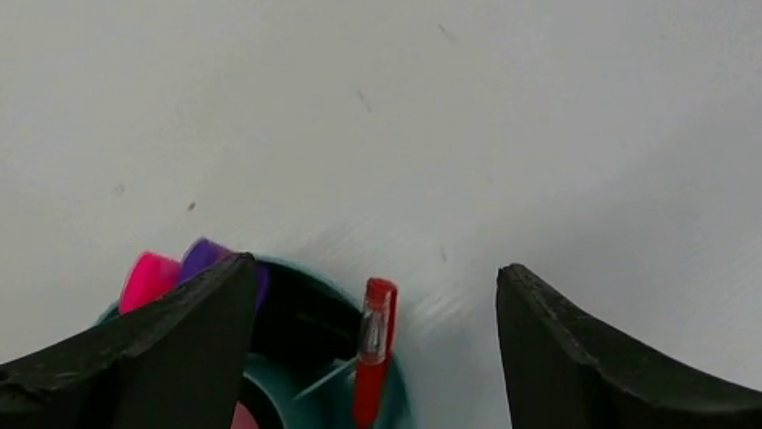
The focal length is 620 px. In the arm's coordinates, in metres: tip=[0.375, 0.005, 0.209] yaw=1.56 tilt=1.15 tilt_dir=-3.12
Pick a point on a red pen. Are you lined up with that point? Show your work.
Red pen: pixel (383, 293)
Spot straight below the gripper: (400, 309)
Error right in the picture ~ -0.005 m
Error up in the picture ~ 0.005 m
Picture right, in the arm's axes = (cos(yaw), sin(yaw)) = (cos(1.56), sin(1.56)) = (0.011, 1.000)
Picture up, in the arm's axes = (-sin(yaw), cos(yaw)) = (-1.000, 0.011)
Move = error right * picture right + error up * picture up = -0.005 * (0.011, 1.000) + 0.005 * (-1.000, 0.011) = (-0.005, -0.005) m
Goal = tip + move = (0.375, 0.005) + (-0.005, -0.005) = (0.370, 0.000) m
Distance to move = sqrt((-0.005)**2 + (-0.005)**2) = 0.007 m
Lined up (within 0.02 m)? 0.007 < 0.02, so yes
